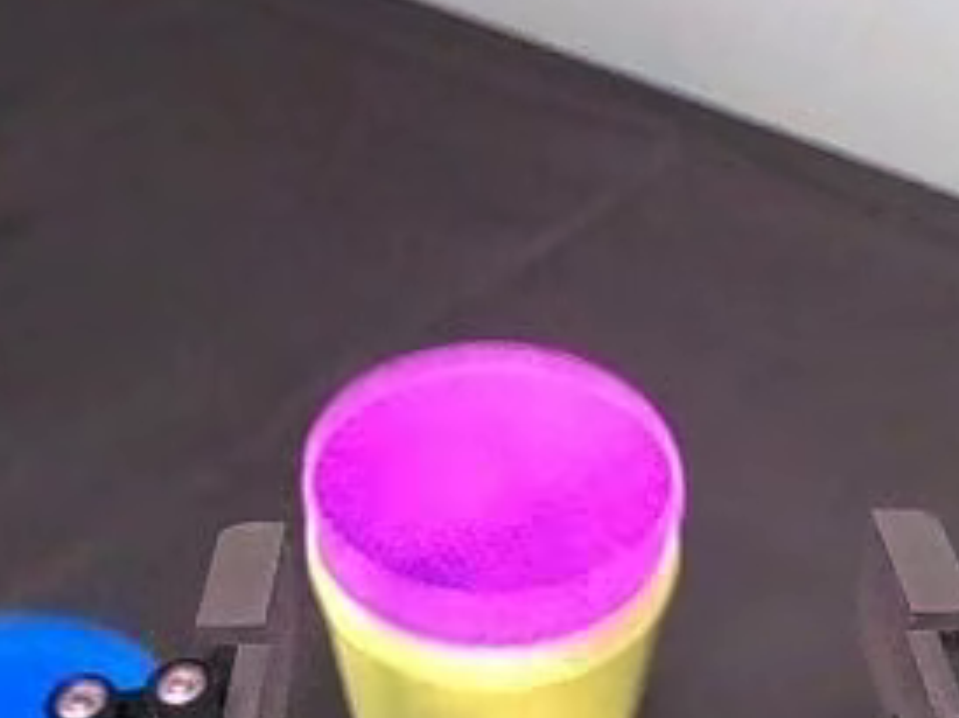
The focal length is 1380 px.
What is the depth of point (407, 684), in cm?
21.3
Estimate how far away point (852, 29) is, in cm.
79.7
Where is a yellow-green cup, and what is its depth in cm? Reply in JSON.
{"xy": [495, 485], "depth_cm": 25.3}
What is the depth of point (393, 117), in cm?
53.4
